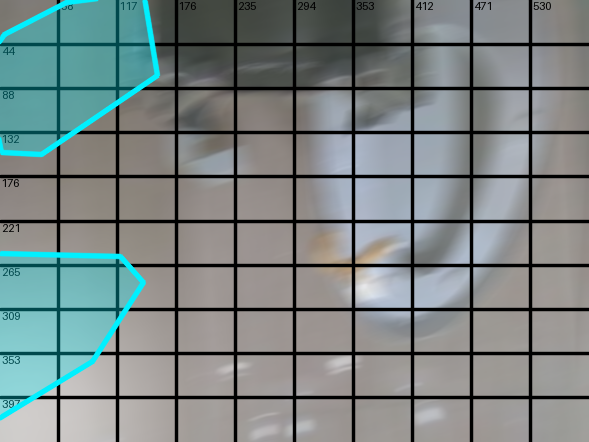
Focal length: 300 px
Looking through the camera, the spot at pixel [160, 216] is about 66.5 cm away.
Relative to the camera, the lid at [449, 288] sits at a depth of 53.4 cm.
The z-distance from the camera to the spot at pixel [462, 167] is 51.0 cm.
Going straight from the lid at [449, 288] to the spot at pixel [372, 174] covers 22.5 cm.
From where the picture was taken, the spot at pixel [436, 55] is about 49.4 cm away.
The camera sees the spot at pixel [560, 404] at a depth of 84.0 cm.
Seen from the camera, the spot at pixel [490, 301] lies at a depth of 81.6 cm.
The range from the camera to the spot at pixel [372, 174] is 47.0 cm.
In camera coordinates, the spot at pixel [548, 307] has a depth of 82.5 cm.
